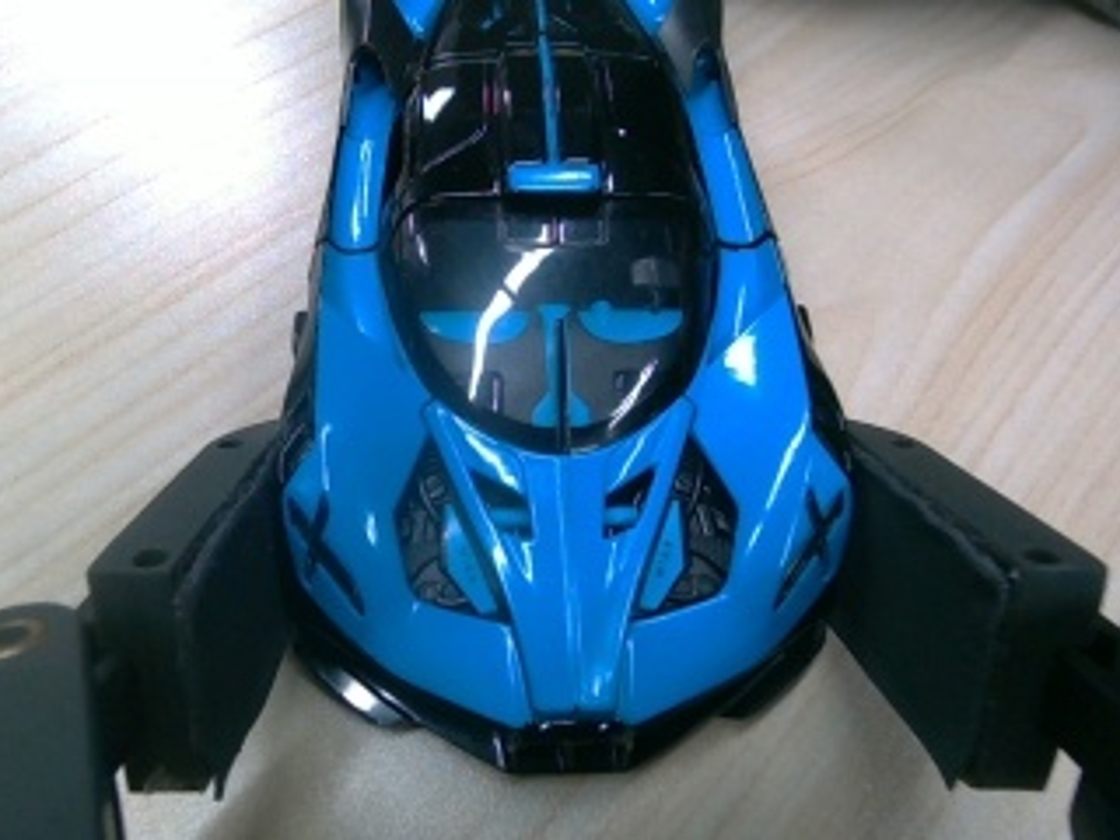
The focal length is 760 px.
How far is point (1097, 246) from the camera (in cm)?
13.6
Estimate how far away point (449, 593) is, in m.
0.076
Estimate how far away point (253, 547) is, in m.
0.076
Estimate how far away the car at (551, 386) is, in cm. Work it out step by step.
Real span ~ 5.9 cm
Edge pixels: (292, 386), (827, 386)
Span in pixels = 827 - 292 = 535 px
Depth = focal length * real span / span in pixels = 760 * 5.9 / 535 = 8.4 cm
